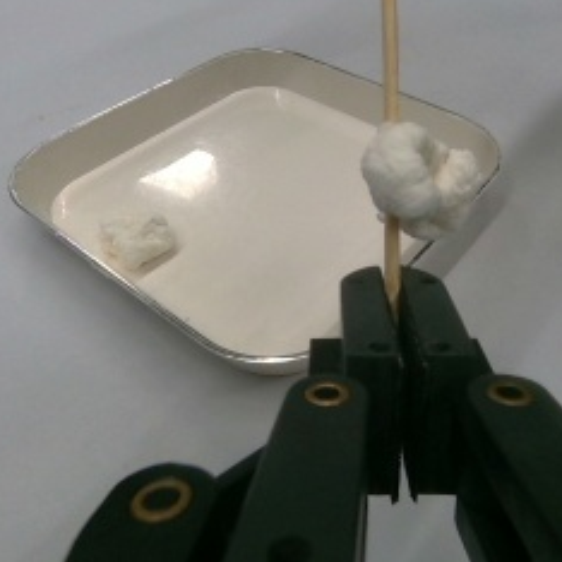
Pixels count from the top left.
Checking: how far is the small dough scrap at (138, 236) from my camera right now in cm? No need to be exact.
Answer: Around 18cm
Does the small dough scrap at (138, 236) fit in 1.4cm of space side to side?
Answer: No
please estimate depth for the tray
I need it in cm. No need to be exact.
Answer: Around 23cm
